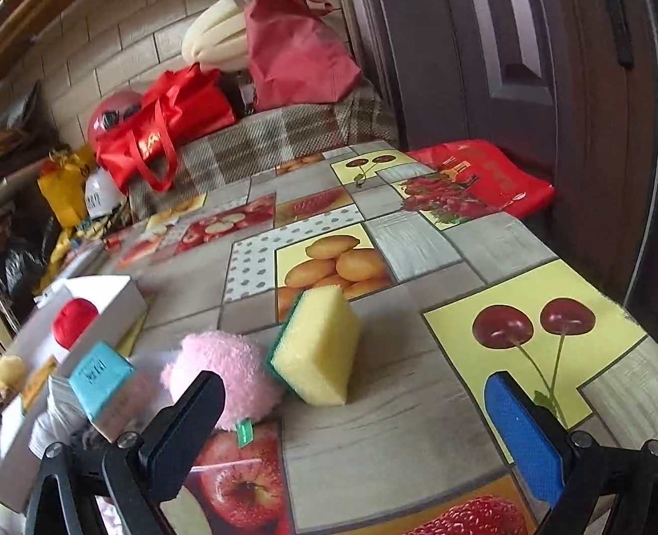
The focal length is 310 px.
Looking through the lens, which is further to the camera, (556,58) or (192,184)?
(192,184)

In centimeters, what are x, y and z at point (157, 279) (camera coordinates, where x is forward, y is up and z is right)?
(36.9, -1.3, -22.8)

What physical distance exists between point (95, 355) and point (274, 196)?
372 millimetres

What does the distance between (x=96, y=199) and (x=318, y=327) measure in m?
1.01

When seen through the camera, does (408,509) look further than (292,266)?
No

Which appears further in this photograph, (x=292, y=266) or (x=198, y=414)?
(x=292, y=266)

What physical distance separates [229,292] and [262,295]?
4.2cm

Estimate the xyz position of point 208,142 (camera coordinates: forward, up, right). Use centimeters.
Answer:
(69.4, 31.3, -30.3)

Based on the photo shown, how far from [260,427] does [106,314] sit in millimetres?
217

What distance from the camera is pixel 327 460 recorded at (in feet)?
0.44

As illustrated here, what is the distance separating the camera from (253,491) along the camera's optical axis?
0.13 m

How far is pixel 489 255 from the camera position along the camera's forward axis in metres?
0.23

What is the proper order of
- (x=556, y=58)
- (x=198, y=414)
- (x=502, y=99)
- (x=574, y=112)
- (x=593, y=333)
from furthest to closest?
1. (x=502, y=99)
2. (x=556, y=58)
3. (x=574, y=112)
4. (x=593, y=333)
5. (x=198, y=414)

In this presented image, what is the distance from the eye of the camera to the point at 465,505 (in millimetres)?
96

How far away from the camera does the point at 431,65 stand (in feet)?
2.02

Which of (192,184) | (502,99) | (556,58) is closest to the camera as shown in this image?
(556,58)

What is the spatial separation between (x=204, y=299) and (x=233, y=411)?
6.81 inches

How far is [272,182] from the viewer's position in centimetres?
56.3

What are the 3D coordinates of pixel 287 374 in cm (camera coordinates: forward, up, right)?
(14.9, -5.3, -2.1)

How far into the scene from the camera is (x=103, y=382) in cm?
15.5

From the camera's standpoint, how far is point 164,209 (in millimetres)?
766

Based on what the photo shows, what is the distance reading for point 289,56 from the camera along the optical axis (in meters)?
0.60

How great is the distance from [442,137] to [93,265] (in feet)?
2.79
